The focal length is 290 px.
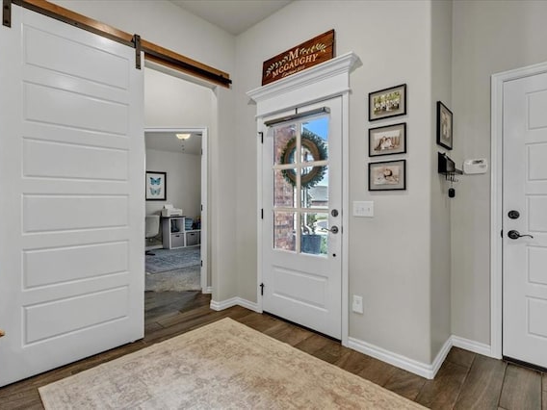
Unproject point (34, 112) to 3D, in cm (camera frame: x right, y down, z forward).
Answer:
(-162, -63, 198)

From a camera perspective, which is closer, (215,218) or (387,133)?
(387,133)

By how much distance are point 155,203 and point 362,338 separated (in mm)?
6413

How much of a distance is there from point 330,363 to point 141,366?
53.2 inches

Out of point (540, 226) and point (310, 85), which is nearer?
point (540, 226)

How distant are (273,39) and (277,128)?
0.91 meters

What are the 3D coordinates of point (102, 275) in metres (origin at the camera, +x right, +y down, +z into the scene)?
(-1.34, 0.55, 2.29)

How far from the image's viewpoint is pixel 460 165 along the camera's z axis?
2.34 m

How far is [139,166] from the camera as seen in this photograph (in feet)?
8.13

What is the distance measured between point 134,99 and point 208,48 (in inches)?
43.4

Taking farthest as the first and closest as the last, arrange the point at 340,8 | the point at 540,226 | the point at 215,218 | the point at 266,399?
the point at 215,218, the point at 340,8, the point at 540,226, the point at 266,399

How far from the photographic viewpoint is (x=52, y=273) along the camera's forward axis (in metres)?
2.06

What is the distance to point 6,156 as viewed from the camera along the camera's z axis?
188 cm

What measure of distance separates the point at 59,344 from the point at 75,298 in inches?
12.4

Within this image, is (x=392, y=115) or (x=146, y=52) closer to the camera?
(x=392, y=115)

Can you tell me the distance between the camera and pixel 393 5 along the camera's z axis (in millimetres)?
2136

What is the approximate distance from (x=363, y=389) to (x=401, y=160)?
4.99ft

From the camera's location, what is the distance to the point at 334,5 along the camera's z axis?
2470 millimetres

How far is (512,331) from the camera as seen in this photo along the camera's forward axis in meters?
2.16

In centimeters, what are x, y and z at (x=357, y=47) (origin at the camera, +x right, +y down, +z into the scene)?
(66, -124, 232)

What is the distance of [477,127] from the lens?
228 centimetres

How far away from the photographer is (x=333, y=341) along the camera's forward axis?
2456 mm

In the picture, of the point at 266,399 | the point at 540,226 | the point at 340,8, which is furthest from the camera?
the point at 340,8
